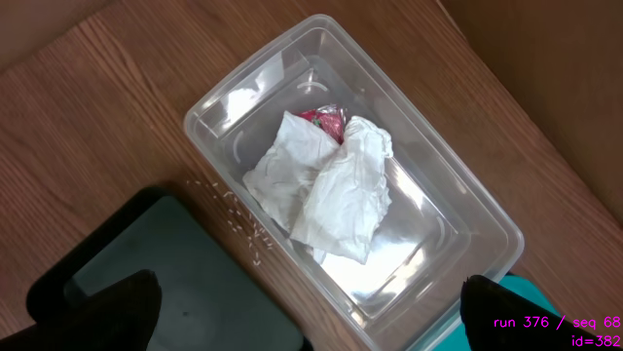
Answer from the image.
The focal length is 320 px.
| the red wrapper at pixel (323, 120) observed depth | 38.6 cm |
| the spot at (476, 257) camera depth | 40.8 cm |
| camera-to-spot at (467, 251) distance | 40.7 cm |
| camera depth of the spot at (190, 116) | 29.3 cm |
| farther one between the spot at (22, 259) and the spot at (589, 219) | the spot at (589, 219) |
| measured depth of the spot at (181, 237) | 37.9 cm |
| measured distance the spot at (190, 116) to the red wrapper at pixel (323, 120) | 15.8 cm |
